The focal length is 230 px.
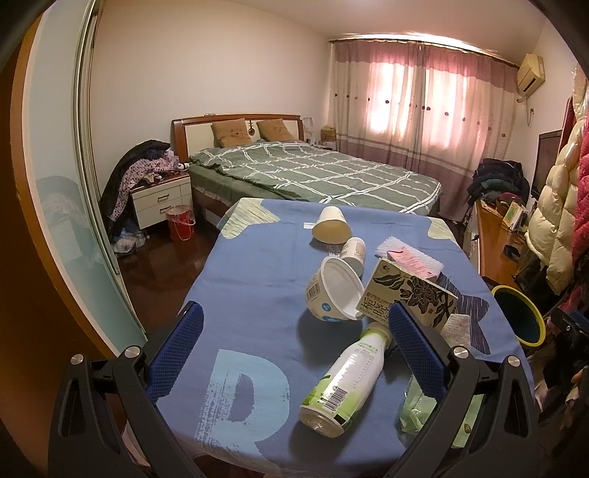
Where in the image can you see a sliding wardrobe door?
[59,165]

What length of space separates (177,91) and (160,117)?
351 millimetres

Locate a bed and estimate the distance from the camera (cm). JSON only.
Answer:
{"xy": [312, 172], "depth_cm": 180.7}

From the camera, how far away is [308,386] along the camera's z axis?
0.745 ft

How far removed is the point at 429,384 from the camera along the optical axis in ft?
0.199

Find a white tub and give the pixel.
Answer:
(333, 291)

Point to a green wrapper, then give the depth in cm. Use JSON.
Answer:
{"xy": [416, 408], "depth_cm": 17.2}

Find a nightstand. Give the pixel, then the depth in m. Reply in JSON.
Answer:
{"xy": [161, 198], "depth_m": 1.789}

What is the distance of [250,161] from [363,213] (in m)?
1.662

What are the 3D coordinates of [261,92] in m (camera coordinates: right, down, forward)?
(-0.400, -1.992, 2.504)

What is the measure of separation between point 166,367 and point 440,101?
3565 millimetres

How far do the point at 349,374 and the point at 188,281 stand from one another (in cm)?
153.5

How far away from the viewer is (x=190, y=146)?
6.924ft

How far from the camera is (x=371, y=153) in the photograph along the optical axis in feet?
10.506

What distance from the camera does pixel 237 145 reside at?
90.03 inches

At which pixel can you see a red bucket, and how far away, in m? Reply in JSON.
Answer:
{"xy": [181, 220], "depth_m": 1.826}

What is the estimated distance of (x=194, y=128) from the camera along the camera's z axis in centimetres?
205.9

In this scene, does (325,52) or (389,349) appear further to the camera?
(325,52)

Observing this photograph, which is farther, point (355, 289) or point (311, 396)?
point (355, 289)

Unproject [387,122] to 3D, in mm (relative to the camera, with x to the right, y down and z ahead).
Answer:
(1430, -1806, 2839)

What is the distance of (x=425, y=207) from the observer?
134.1 cm

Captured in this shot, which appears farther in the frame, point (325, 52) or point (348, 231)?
point (325, 52)

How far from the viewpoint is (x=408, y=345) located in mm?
83
